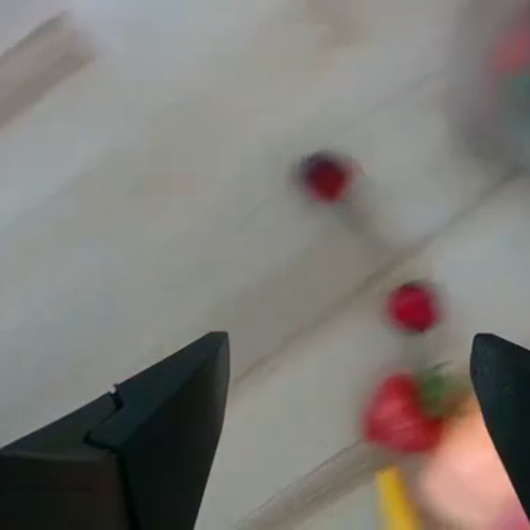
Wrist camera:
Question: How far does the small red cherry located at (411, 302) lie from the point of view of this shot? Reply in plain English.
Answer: In this image, the depth of the small red cherry located at (411, 302) is roughly 19.3 centimetres.

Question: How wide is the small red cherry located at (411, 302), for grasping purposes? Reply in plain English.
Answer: The small red cherry located at (411, 302) has a width of 2.1 centimetres.

